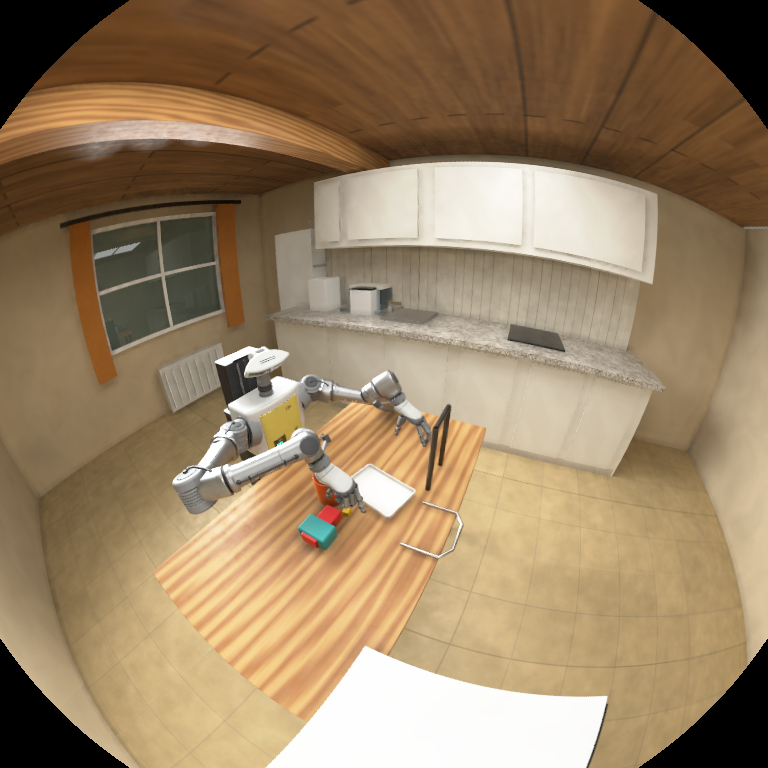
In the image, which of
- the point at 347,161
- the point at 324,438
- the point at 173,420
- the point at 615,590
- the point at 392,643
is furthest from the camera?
the point at 173,420

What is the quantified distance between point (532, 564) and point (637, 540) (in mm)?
931

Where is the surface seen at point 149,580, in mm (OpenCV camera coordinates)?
(-1477, 1237, 975)

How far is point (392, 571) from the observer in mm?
647

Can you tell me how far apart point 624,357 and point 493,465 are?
148.7 centimetres

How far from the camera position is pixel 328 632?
18.76 inches

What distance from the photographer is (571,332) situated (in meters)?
2.100

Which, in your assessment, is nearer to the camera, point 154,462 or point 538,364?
point 538,364

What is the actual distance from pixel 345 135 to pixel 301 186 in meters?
1.505

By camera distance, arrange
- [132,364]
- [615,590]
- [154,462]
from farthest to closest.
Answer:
[132,364]
[154,462]
[615,590]

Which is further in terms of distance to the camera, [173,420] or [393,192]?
[173,420]

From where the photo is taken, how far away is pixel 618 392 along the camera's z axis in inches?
60.05

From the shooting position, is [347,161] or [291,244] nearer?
[347,161]

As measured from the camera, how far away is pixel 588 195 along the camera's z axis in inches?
48.01

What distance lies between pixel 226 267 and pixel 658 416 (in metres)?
5.332

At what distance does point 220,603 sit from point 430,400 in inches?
81.75

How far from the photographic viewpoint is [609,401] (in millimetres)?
1585

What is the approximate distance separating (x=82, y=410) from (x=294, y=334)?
261.8 cm

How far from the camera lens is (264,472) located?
0.584m

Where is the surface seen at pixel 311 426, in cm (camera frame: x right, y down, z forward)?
(-69.6, 40.8, 258.3)

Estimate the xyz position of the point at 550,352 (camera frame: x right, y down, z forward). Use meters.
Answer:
(1.191, -0.225, 1.732)

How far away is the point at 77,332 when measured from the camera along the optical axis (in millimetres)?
1502

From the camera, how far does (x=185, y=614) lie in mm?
430
